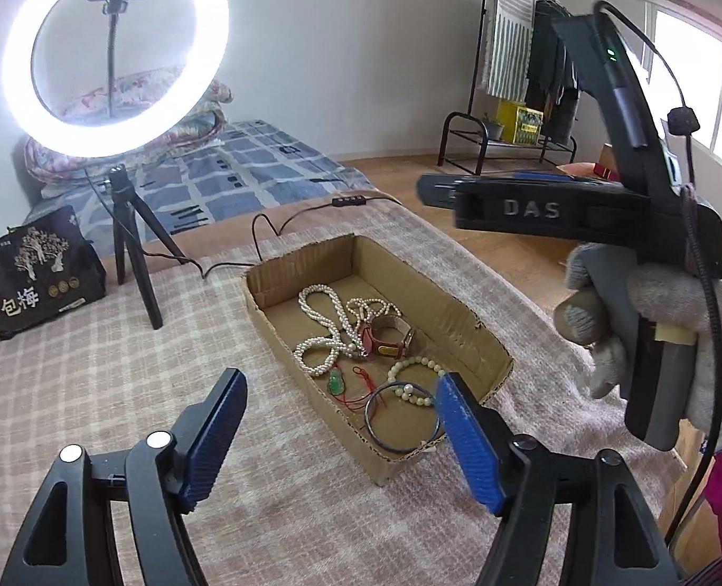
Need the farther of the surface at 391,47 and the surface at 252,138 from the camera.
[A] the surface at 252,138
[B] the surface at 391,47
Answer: [B] the surface at 391,47
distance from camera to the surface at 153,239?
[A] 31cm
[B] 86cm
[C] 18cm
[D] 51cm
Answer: [D] 51cm
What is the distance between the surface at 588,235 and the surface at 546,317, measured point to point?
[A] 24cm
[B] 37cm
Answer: [B] 37cm
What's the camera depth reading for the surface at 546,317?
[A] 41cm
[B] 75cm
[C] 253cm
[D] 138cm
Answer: [A] 41cm
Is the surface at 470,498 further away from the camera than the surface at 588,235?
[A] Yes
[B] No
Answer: [A] Yes
